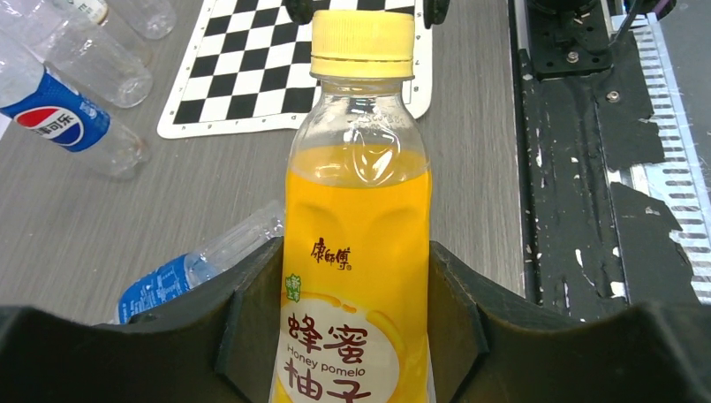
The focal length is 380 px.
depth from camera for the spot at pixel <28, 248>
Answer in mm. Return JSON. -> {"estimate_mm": 455}
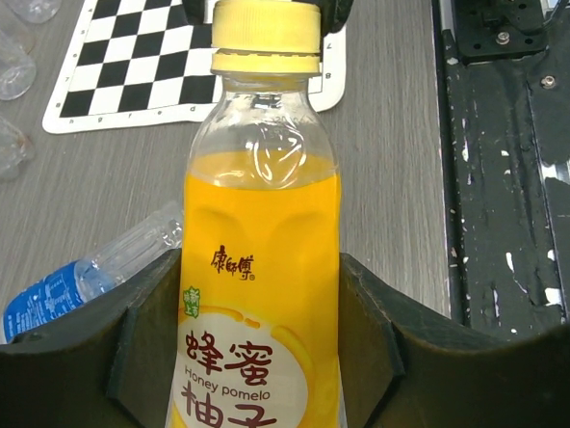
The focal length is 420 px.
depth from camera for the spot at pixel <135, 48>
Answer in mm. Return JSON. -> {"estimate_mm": 473}
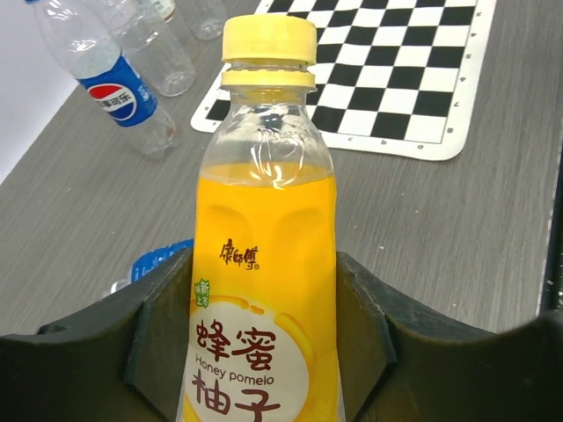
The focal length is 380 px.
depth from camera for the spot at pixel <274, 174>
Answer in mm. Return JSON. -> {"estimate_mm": 113}
